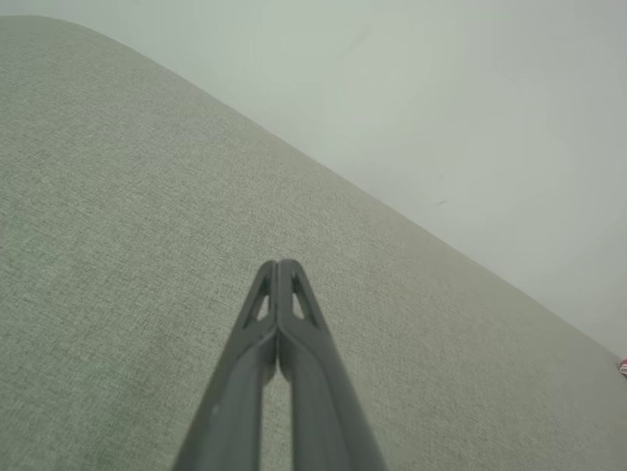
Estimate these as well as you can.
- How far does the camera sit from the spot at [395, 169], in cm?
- About 65.6 cm.
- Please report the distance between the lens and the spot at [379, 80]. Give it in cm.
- About 58.7 cm.
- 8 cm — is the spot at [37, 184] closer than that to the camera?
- No.
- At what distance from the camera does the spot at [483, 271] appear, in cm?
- About 52.1 cm.
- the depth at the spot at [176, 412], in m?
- About 0.157 m.
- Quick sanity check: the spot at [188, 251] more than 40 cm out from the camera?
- No.
